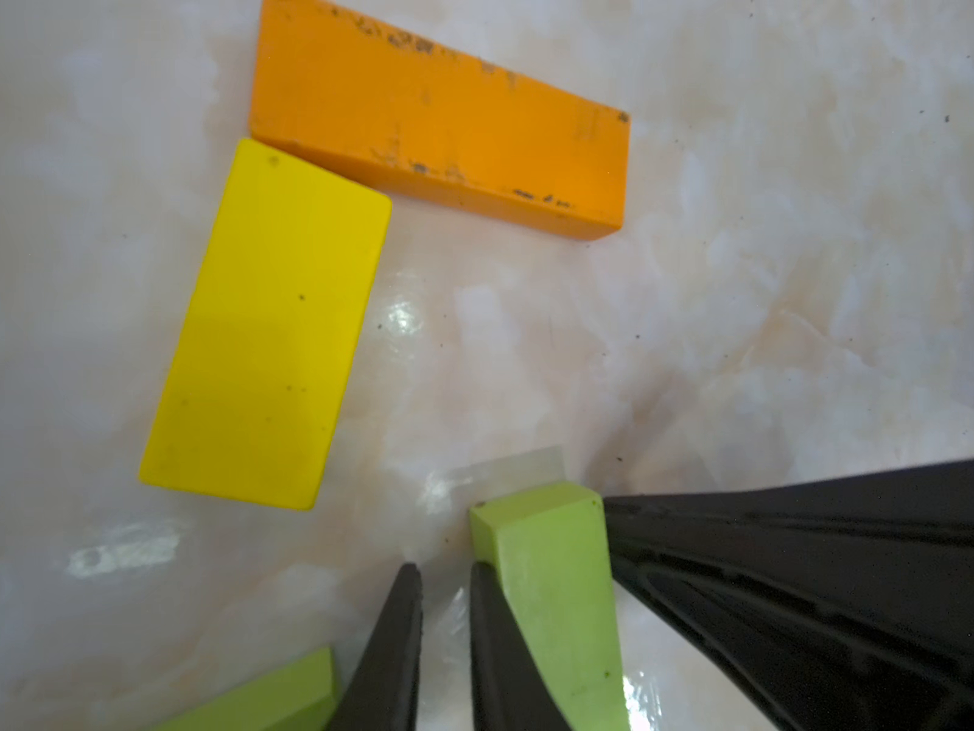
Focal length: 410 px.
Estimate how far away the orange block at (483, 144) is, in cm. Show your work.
Actual size ≈ 8.5 cm
Opposite edges: (256, 59), (625, 197)
Apparent size = sqrt((625 - 256)^2 + (197 - 59)^2) = 394 px
Distance = focal length * actual size / apparent size = 410 * 8.5 / 394 = 8.8 cm
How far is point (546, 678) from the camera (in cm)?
8.8
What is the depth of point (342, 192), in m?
0.080
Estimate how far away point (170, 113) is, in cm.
8.3
